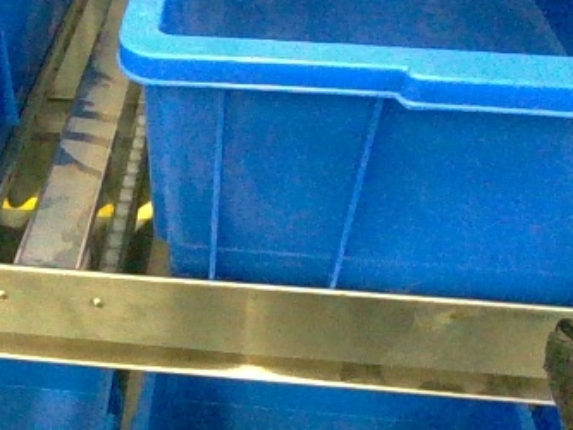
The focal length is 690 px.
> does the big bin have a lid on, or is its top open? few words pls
open top, no lid
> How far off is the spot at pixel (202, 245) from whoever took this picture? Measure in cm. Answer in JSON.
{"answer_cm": 36.7}
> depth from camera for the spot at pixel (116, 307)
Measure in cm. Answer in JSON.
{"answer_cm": 35.4}
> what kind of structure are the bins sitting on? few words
metal shelving rack
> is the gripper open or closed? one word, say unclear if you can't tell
unclear
